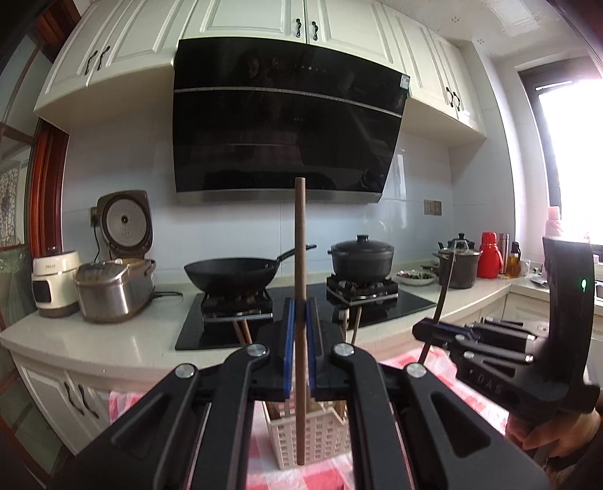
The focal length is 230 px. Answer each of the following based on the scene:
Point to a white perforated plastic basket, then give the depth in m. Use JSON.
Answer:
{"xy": [313, 437], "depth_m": 0.241}

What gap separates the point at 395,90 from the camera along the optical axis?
0.741 metres

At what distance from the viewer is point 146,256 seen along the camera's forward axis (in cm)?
85.1

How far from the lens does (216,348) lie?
0.477 meters

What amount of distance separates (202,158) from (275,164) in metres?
0.274

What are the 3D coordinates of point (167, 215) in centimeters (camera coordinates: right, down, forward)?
(-56.9, -13.9, 87.7)

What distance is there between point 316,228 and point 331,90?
2.010 feet

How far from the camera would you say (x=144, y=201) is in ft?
2.376

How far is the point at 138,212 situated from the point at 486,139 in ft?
6.162

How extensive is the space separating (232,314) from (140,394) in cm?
36.1

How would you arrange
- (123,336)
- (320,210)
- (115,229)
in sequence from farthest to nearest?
(320,210) → (115,229) → (123,336)

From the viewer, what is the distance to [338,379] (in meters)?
0.068

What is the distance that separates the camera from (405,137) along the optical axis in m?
1.195

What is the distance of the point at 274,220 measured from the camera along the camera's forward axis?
101.9cm

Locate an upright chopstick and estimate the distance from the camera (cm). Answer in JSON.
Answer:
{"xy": [300, 264], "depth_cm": 12.4}

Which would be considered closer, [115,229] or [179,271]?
[115,229]

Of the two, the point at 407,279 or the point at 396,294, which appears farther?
the point at 407,279

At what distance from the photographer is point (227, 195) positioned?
85.5 centimetres

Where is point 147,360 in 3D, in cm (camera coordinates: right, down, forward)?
(-33.6, 24.8, 38.7)
